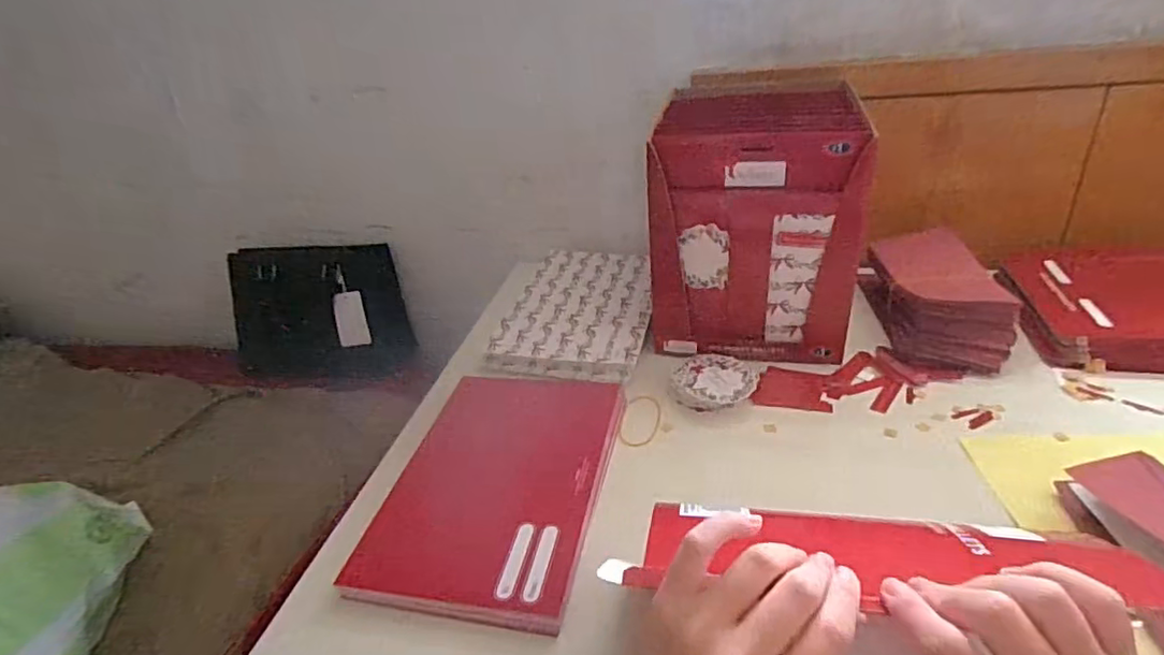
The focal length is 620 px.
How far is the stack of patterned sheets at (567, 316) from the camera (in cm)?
77.9
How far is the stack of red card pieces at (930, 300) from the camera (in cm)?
68.6
